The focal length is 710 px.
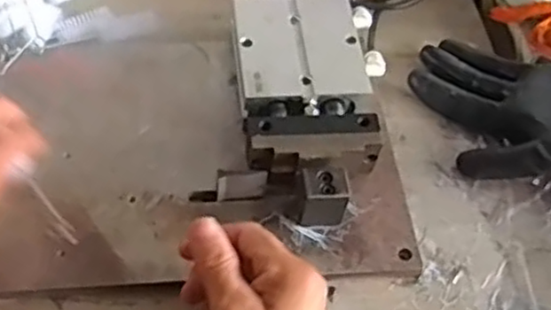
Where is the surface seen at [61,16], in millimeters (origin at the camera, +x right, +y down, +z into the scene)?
(-189, -122, 616)

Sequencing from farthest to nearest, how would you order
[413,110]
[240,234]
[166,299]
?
[413,110], [166,299], [240,234]

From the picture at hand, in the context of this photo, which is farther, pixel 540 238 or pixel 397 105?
pixel 397 105

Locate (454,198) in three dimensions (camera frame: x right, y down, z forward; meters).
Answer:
(0.137, 0.034, 0.555)

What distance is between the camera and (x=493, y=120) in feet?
1.924

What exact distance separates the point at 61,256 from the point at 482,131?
348 millimetres

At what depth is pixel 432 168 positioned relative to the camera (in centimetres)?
57.0

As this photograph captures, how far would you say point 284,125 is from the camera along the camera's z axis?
1.692ft

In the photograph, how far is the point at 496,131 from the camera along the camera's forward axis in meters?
0.587

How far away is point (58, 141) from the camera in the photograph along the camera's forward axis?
0.532 metres

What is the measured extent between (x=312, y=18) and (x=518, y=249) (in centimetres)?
24.1

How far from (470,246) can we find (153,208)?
0.235m

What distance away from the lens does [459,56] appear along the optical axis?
0.619 metres

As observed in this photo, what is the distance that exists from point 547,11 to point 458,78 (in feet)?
0.352

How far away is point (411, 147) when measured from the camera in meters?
0.580

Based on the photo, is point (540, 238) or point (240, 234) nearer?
point (240, 234)

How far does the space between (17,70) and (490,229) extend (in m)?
0.393

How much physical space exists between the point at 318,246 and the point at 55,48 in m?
0.283

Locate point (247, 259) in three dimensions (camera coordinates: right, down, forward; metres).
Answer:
(-0.017, 0.062, 0.418)

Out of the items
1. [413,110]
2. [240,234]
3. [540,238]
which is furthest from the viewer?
[413,110]

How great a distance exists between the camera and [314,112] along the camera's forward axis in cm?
53.5

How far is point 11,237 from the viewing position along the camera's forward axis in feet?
1.564

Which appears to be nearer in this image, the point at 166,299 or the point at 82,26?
the point at 166,299
